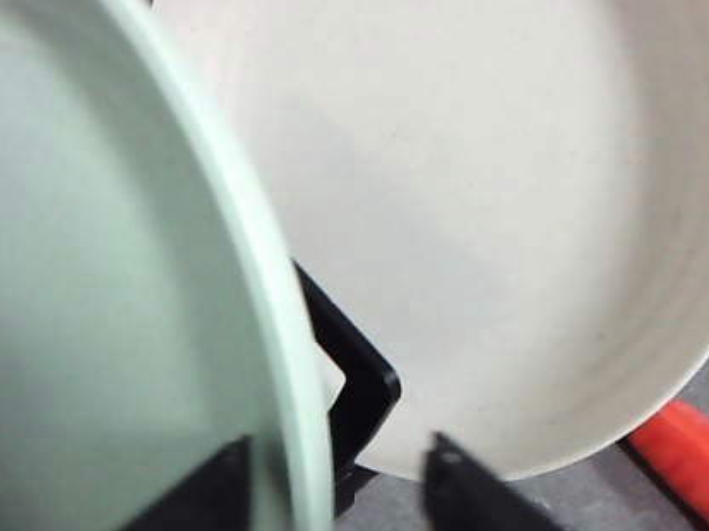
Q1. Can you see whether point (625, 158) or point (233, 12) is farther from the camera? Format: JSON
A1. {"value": "point (233, 12)"}

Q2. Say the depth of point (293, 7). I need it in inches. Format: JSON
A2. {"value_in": 10.2}

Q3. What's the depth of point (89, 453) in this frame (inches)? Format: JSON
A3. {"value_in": 5.9}

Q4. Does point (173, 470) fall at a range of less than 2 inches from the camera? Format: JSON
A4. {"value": false}

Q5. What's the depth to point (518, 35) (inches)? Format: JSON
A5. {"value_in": 8.8}

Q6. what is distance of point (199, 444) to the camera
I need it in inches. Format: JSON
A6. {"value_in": 5.4}

